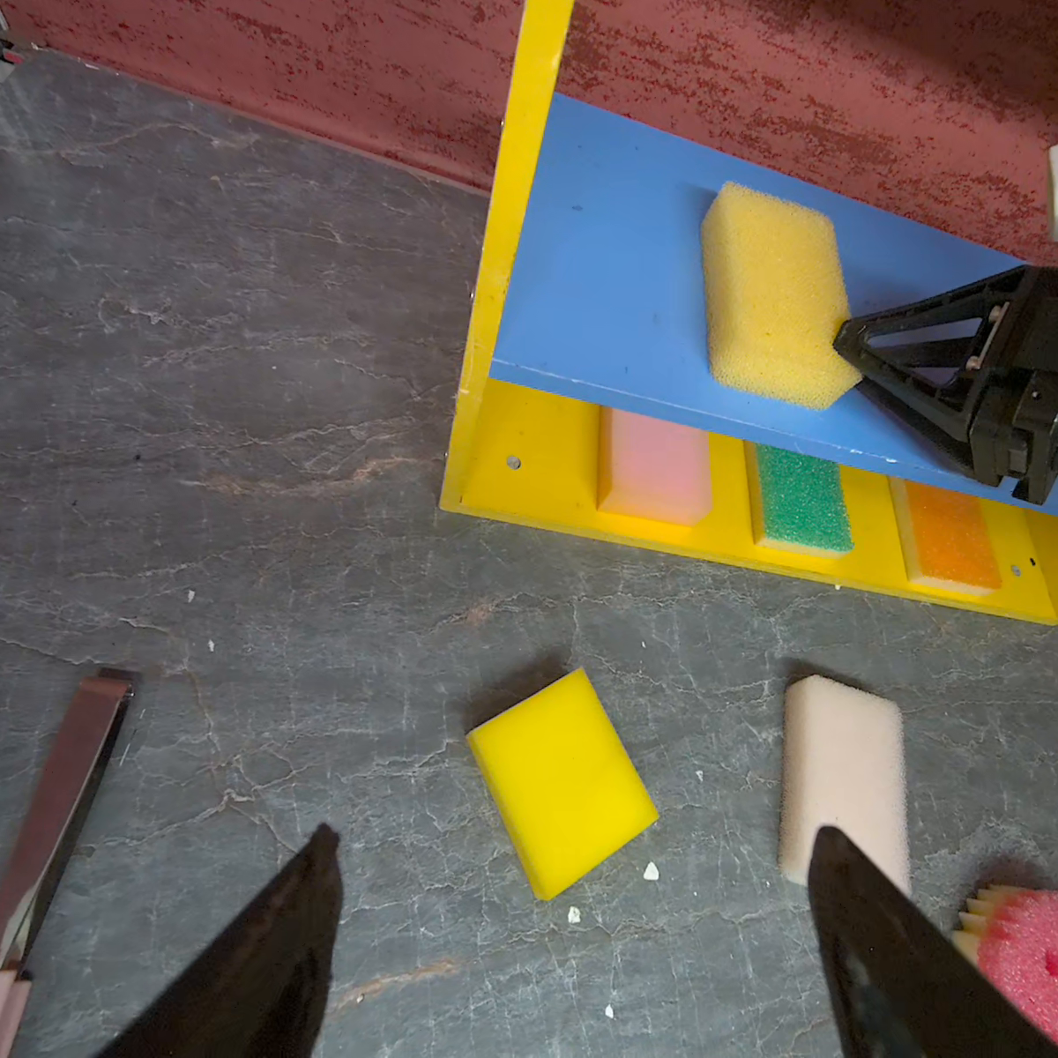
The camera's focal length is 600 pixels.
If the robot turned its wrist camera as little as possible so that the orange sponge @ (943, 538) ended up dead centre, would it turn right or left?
right

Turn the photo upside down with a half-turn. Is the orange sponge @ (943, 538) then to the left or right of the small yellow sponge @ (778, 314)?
left

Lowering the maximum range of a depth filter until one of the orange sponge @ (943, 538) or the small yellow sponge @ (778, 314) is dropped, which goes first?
the orange sponge

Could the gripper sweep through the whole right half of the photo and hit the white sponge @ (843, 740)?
yes

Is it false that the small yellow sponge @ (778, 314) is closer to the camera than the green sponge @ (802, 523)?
no

